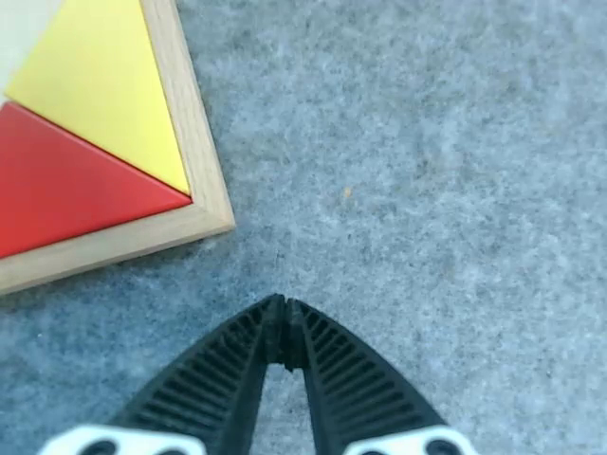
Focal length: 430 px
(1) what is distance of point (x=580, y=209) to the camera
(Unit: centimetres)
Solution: 14.1
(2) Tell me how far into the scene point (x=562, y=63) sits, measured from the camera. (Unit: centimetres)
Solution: 14.8
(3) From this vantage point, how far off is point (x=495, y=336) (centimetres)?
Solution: 13.5
